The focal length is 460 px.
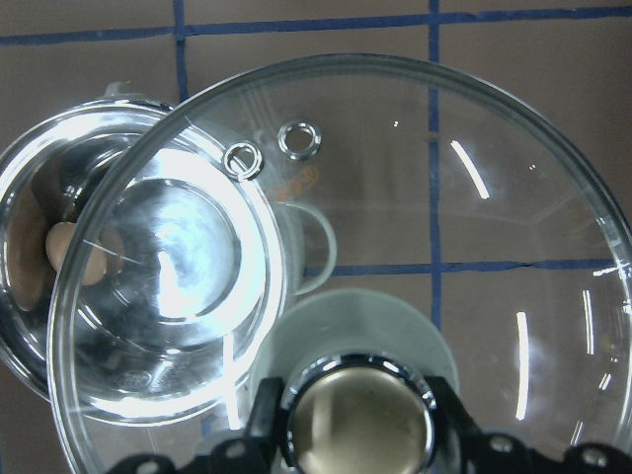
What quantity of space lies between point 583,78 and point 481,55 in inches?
3.86

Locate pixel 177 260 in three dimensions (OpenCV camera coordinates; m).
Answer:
(-0.106, 0.017, 0.345)

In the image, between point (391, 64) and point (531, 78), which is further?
point (531, 78)

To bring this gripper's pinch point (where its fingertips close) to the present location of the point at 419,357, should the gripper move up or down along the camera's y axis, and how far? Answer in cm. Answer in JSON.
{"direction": "up", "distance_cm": 1.8}

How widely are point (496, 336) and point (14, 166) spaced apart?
44.9cm

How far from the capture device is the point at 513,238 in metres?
0.452

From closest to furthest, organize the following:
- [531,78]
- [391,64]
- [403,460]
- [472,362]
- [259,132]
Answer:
[403,460]
[391,64]
[259,132]
[531,78]
[472,362]

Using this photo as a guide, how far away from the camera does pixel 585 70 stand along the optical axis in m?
0.429

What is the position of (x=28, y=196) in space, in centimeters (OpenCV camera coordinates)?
(-22.4, -3.2, 35.3)

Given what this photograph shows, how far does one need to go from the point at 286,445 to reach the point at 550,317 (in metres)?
0.413

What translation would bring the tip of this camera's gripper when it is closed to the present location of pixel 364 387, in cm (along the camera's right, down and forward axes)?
(0.1, -1.6, -3.3)

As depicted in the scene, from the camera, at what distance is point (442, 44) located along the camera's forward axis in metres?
0.431

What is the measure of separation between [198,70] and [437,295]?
0.322 m

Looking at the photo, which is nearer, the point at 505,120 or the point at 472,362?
the point at 505,120

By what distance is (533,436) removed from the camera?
47.3cm

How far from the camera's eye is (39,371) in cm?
35.3

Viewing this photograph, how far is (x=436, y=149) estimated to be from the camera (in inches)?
17.24

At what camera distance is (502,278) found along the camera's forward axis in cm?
45.7

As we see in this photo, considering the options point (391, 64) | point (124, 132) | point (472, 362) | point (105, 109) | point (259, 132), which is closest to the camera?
point (391, 64)

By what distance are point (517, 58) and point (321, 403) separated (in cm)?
41.5

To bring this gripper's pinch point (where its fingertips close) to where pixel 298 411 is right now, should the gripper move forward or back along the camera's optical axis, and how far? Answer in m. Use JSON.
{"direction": "back", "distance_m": 0.033}

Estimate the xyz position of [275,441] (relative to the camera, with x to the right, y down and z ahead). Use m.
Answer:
(-0.012, 0.058, 0.129)

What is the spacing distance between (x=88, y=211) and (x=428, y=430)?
14.8 centimetres

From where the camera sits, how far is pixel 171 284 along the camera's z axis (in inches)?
13.77

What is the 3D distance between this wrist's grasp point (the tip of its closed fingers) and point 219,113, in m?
0.127

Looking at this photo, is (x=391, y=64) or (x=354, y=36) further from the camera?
(x=354, y=36)

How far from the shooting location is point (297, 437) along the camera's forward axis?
0.413 feet
